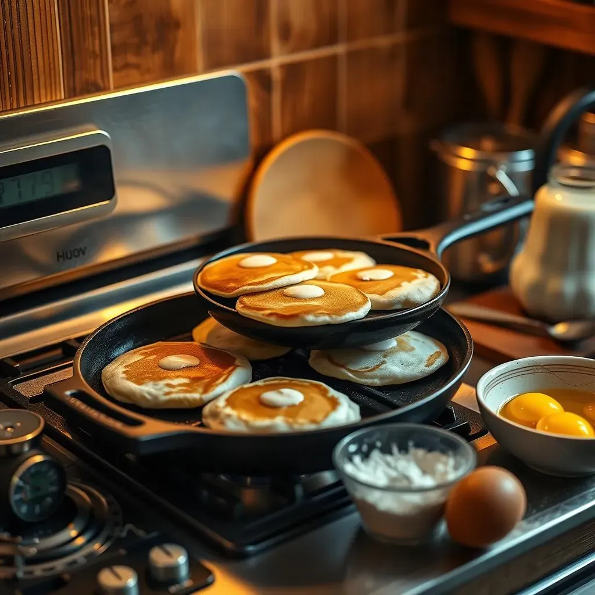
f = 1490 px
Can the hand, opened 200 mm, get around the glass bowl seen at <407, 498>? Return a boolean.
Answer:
True
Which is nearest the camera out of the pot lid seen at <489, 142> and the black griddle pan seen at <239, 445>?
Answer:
The black griddle pan.
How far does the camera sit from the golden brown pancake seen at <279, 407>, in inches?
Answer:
42.3 in.
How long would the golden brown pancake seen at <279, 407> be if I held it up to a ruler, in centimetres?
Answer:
11.1 cm.
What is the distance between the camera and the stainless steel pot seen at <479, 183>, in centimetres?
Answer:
151.5 cm.
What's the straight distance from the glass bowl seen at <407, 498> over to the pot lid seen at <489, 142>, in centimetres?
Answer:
63.9 cm.
